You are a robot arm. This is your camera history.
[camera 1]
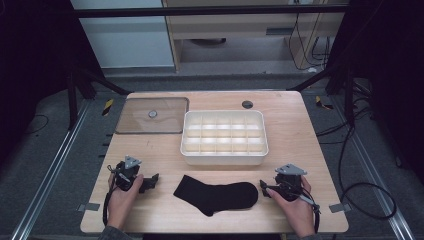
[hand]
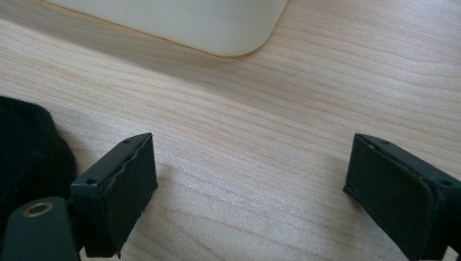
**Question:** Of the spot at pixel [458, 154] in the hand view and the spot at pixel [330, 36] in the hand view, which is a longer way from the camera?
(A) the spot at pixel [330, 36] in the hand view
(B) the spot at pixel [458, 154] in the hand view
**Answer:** A

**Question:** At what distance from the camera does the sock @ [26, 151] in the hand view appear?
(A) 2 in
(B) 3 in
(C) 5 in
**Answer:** B

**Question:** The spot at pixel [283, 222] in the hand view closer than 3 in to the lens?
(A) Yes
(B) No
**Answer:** B

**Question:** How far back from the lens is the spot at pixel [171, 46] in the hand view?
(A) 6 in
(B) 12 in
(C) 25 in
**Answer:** A

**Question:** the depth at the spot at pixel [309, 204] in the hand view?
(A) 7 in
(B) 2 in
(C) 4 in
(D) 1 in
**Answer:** C

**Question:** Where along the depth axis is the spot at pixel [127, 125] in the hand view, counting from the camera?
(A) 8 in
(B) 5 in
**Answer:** B

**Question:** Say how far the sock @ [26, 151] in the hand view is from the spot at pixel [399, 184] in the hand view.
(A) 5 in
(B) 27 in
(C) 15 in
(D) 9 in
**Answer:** A

